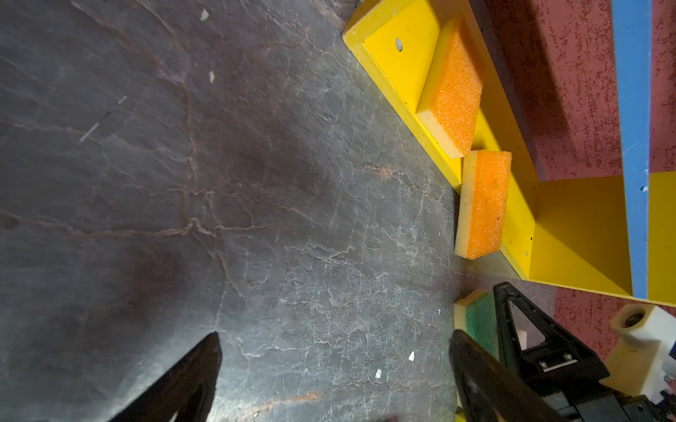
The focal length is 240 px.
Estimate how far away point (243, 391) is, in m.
0.133
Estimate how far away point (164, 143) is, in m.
0.112
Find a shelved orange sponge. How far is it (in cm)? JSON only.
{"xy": [487, 166], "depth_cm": 27.6}
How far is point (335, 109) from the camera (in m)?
0.177
